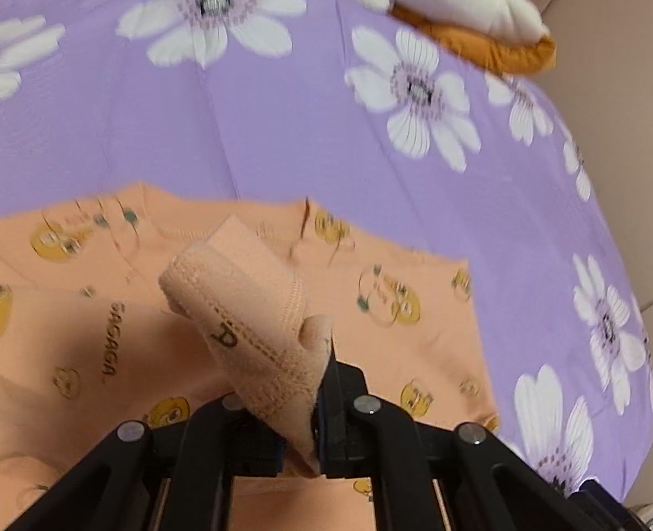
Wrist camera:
foreground pick, the point at (69, 462) vs the point at (103, 234) = the point at (69, 462)
Distance (the shirt at pixel (95, 333), the point at (45, 443)) = 5.7 centimeters
the point at (118, 498) camera distance = 4.2 centimeters
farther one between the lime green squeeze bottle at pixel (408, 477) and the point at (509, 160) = lime green squeeze bottle not found
